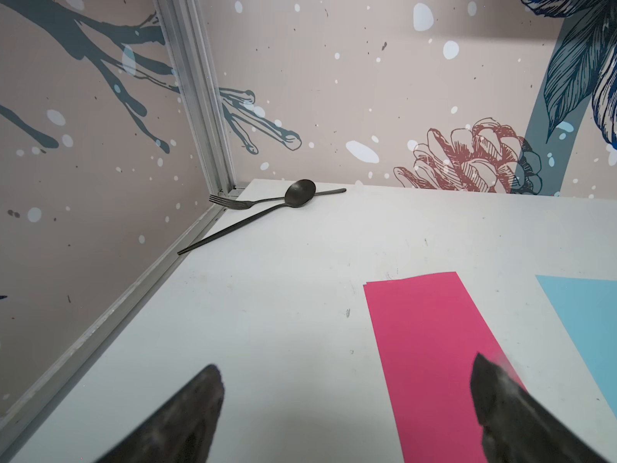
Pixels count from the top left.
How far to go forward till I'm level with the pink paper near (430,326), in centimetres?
11.3 cm
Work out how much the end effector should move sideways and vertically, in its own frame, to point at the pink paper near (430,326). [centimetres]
Right by 7.7 cm, down by 9.9 cm
